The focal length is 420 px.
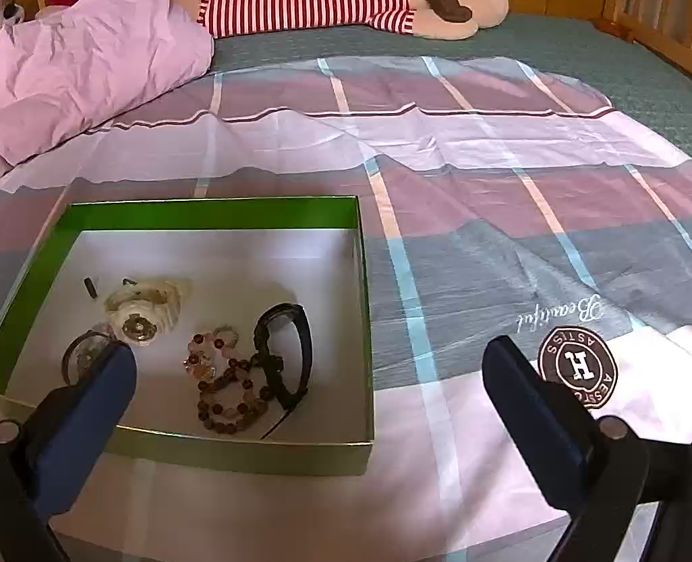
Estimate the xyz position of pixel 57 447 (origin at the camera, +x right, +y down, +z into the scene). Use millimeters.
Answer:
(-57, 37, 65)

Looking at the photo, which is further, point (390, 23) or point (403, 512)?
point (390, 23)

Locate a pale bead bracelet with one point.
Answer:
[210, 346]

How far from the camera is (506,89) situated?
2.149 ft

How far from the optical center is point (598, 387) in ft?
0.972

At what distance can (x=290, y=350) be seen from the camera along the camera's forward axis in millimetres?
327

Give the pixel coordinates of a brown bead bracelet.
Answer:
(229, 402)

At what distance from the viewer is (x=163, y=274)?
371 mm

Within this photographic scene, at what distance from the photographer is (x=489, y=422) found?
286 millimetres

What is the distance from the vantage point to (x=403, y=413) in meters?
0.294

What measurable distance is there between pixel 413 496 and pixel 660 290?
337 mm

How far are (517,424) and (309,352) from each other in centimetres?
23.1

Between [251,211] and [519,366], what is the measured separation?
0.288 metres

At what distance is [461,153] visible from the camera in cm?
51.2

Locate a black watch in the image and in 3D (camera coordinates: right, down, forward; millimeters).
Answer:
(285, 358), at (-46, 62, 321)

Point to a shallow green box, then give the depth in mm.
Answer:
(210, 207), 339 mm

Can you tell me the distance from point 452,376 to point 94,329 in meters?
0.309

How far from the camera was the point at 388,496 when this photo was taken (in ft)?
0.828

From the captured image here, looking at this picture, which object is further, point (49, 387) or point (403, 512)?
point (49, 387)

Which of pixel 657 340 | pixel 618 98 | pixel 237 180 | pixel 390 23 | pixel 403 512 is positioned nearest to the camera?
pixel 403 512

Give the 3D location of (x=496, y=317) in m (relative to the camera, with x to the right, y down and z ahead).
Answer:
(0.132, 0.034, 0.348)
